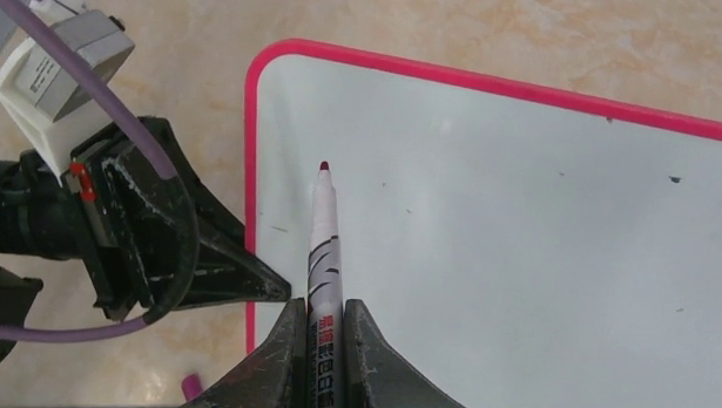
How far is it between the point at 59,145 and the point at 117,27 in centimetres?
6.3

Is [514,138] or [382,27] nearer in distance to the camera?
[514,138]

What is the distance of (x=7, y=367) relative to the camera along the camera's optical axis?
413 millimetres

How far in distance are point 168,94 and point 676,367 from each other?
44.7cm

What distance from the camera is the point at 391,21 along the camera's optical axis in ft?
1.577

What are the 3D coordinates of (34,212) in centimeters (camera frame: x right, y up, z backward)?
(-17.4, -0.5, -26.3)

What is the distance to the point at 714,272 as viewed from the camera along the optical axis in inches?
8.72

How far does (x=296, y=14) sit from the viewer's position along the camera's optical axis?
492mm

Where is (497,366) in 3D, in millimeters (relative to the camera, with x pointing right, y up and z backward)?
(76, -91, -280)

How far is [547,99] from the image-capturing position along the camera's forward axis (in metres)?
0.207

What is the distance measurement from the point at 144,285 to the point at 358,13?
0.331 m

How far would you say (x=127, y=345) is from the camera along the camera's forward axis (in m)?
0.411

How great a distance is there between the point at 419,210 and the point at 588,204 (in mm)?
74

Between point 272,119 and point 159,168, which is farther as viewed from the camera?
point 272,119

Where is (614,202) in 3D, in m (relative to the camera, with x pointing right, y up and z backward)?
(0.107, 0.001, -0.218)

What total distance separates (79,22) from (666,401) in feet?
1.115

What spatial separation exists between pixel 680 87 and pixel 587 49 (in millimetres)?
81

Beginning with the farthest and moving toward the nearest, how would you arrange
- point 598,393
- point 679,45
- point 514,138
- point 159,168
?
point 679,45 > point 598,393 > point 514,138 > point 159,168

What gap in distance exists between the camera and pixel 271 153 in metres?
0.251

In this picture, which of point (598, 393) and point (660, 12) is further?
point (660, 12)

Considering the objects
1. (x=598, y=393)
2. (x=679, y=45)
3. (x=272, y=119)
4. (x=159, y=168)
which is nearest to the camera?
(x=159, y=168)

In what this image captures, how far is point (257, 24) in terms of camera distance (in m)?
0.492

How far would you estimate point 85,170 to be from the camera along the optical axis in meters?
0.235
